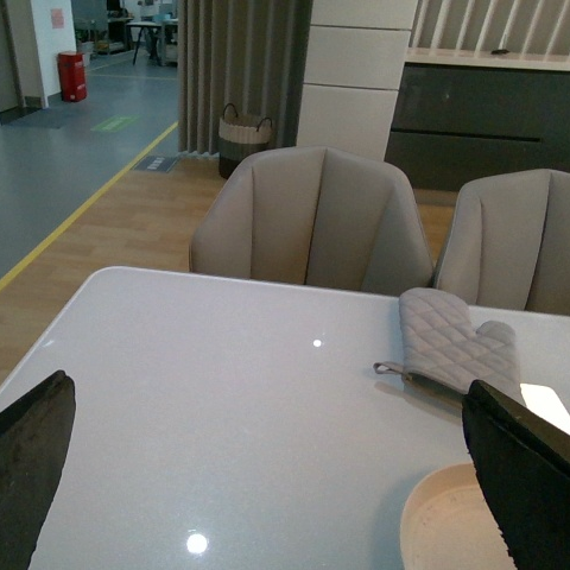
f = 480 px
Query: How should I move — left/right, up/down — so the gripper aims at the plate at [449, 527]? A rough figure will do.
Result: 8in to the right, 13in down.
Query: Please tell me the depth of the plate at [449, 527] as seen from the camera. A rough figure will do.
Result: 17in.
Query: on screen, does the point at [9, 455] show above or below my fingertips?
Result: Below.
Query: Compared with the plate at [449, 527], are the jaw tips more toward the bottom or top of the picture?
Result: Top.
